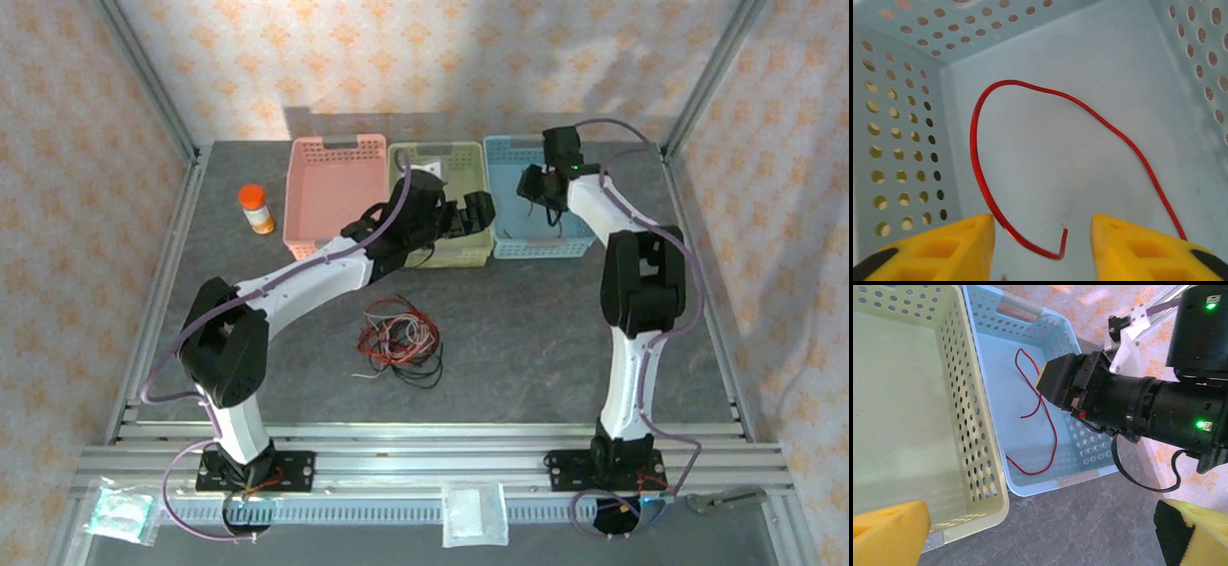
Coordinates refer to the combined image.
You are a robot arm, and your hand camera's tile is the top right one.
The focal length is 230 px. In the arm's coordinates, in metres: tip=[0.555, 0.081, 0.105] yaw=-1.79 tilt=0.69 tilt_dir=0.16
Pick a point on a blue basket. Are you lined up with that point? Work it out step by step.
Blue basket: at (900, 135)
Spot straight below the gripper: (1074, 205)
Gap right in the picture ≈ -0.111 m
Gap up in the picture ≈ 0.049 m
Picture right, in the arm's axes = (cos(yaw), sin(yaw)) = (cos(-1.79), sin(-1.79)) = (-0.217, -0.976)
Picture up, in the arm's axes = (-sin(yaw), cos(yaw)) = (0.976, -0.217)
Move = gap right * picture right + gap up * picture up = -0.111 * (-0.217, -0.976) + 0.049 * (0.976, -0.217) = (0.072, 0.098) m
Goal = tip + move = (0.555, 0.081) + (0.072, 0.098) = (0.627, 0.179) m
Distance to move = sqrt(0.072^2 + 0.098^2) = 0.122 m
Lined up (within 0.02 m)? 0.122 >= 0.02, so no
